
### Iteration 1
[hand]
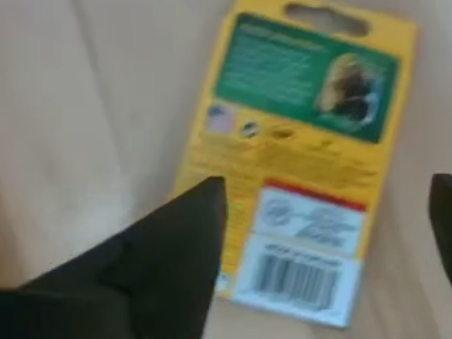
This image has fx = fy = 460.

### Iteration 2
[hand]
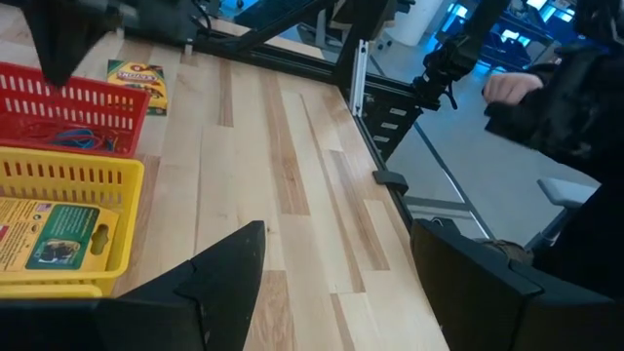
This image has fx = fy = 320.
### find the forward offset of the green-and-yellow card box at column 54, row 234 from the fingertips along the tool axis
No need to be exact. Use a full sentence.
For the fingertips to be even with the green-and-yellow card box at column 54, row 234, the arm must advance 12 centimetres.

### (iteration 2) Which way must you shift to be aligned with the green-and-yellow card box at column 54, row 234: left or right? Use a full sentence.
To line up with the green-and-yellow card box at column 54, row 234, the gripper must shift left.

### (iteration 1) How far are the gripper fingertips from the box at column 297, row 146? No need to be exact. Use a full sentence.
The box at column 297, row 146 is located 5 centimetres from the end effector's fingertips.

